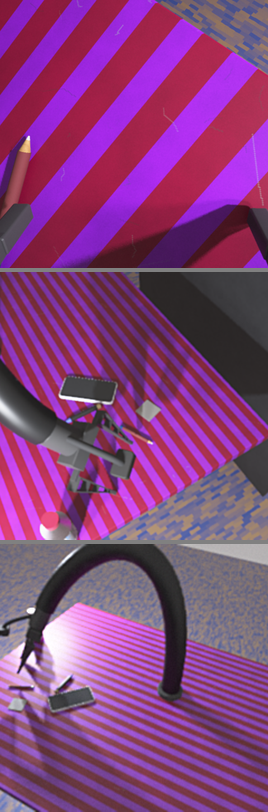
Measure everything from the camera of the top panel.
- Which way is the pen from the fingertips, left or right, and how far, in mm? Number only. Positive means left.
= 83
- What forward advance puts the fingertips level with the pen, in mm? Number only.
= 34
